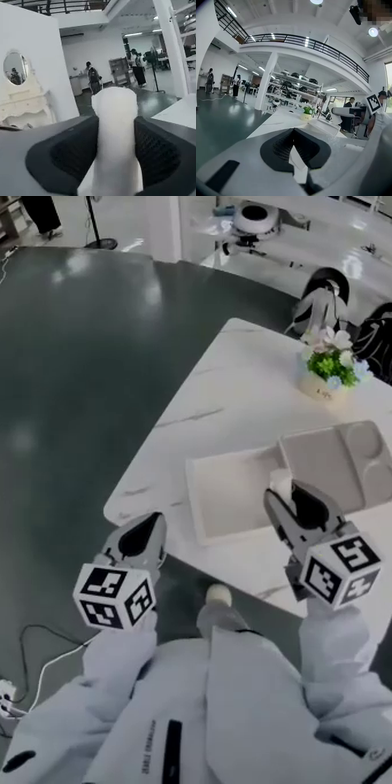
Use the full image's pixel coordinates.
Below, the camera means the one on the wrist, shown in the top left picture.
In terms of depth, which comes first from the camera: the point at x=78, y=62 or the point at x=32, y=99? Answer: the point at x=32, y=99
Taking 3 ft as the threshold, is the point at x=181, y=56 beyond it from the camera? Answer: yes
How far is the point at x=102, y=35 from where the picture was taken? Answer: roughly 15.8 ft
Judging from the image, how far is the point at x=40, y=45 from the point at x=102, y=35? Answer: roughly 11.5 ft
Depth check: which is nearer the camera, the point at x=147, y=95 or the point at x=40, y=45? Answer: the point at x=40, y=45
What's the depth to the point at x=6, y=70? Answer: roughly 6.4 ft
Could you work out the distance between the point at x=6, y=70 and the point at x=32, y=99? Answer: roughly 2.6 ft
